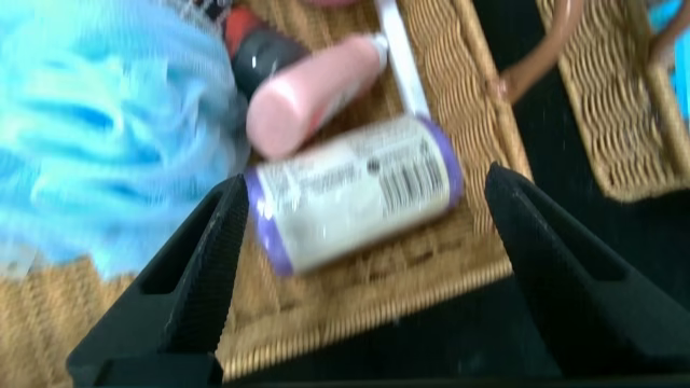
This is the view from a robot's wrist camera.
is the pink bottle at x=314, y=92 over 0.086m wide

no

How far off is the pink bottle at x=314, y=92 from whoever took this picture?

approx. 0.183m

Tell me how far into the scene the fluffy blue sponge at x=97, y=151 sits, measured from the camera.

approx. 0.126m

